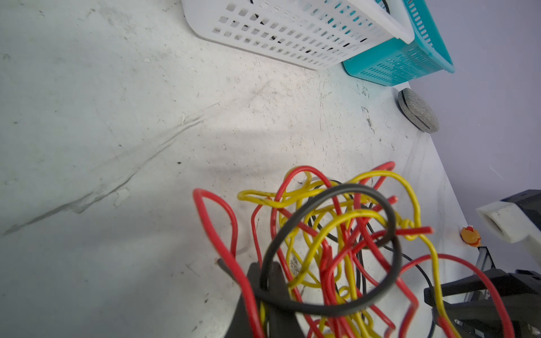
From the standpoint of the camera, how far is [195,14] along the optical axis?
155mm

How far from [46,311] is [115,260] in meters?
0.028

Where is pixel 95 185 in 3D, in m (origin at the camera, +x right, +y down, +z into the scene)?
(-0.097, 0.010, 0.108)

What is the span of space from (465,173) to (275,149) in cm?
65.7

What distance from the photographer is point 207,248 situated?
0.131 metres

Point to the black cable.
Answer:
(348,188)

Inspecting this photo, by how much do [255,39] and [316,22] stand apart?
0.057m

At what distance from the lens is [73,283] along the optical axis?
0.093 metres

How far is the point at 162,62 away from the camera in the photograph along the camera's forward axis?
0.498 feet

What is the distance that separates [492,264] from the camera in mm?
506

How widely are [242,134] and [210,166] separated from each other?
0.043 metres

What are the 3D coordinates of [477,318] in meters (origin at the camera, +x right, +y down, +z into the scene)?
(0.196, 0.132, 0.176)

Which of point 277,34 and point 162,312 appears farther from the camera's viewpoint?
point 277,34

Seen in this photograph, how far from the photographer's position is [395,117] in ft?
1.368

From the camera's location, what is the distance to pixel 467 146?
20.92 inches

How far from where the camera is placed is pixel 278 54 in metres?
0.218

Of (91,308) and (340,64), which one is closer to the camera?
(91,308)

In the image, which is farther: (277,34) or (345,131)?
(345,131)
